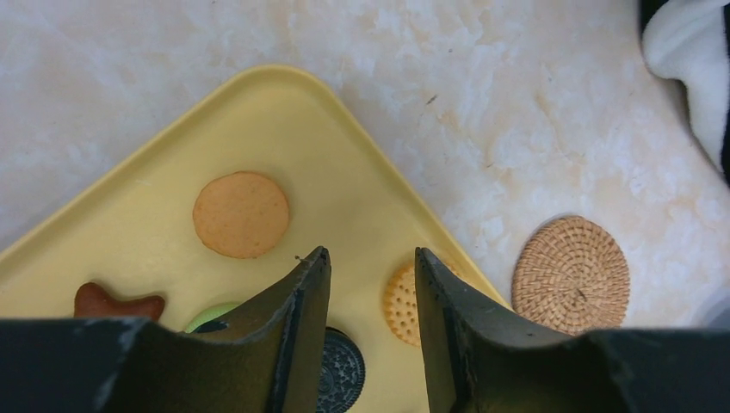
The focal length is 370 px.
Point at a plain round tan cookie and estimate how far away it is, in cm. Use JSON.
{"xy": [242, 206], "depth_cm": 17.8}
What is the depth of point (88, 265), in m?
0.168
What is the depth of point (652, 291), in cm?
28.0
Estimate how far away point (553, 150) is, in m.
0.252
